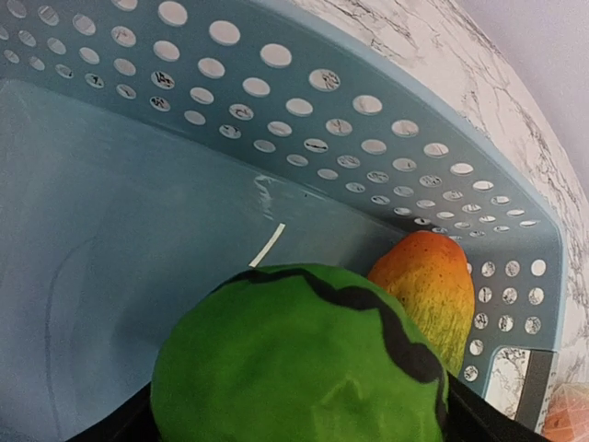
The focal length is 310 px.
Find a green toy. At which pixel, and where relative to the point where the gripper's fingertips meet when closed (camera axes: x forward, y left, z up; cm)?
(294, 359), offset (-3.7, 0.2, 2.8)

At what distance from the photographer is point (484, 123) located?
0.795 ft

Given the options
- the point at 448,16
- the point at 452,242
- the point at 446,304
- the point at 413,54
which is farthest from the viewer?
the point at 448,16

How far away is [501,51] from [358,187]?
365 mm

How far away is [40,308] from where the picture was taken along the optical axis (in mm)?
91

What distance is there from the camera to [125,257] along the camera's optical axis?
0.111 m

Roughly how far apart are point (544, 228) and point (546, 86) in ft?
1.224

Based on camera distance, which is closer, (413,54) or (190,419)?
(190,419)

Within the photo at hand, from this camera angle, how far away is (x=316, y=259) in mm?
147

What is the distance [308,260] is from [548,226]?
12.0 cm

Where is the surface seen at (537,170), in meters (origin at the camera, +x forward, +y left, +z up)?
(0.291, -0.283, 0.067)

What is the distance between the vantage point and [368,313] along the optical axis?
0.216 ft

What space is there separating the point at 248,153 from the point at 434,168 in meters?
0.075

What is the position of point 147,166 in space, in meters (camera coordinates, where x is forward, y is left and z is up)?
(0.118, 0.064, 0.026)

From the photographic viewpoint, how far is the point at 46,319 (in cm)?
9.1

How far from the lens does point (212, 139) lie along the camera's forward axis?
122 millimetres

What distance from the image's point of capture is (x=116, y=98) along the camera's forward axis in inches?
3.97

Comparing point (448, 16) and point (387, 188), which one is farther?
point (448, 16)
